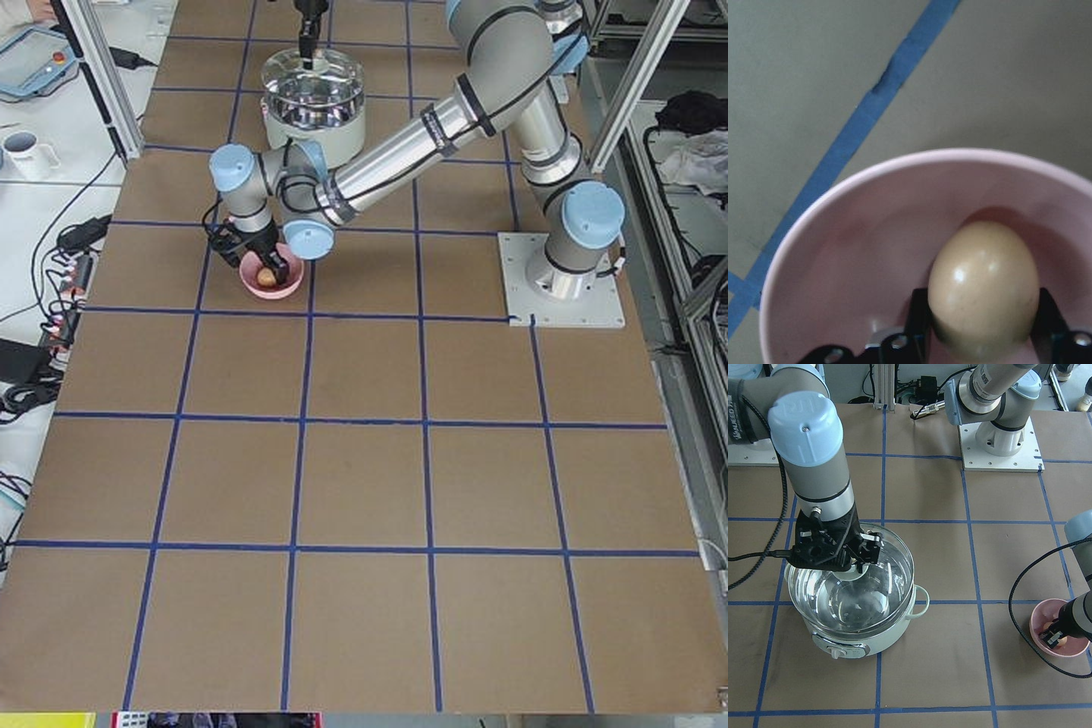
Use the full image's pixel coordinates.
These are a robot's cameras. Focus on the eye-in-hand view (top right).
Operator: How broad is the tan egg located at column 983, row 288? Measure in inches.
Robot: Approx. 1.7 inches.
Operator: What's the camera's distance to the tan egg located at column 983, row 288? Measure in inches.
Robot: Approx. 4.9 inches.
